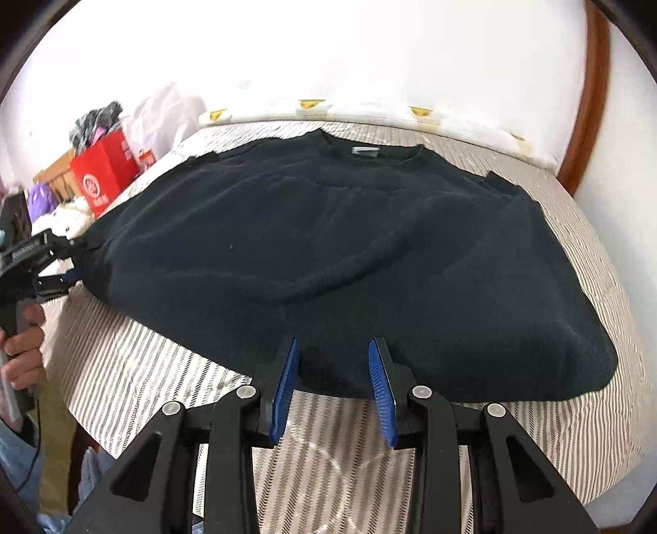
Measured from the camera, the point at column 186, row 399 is 0.140m away.
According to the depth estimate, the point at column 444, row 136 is 0.440m from the camera.
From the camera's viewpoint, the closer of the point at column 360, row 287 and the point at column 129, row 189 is the point at column 360, row 287.
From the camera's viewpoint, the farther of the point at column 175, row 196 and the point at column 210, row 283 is the point at column 175, row 196.
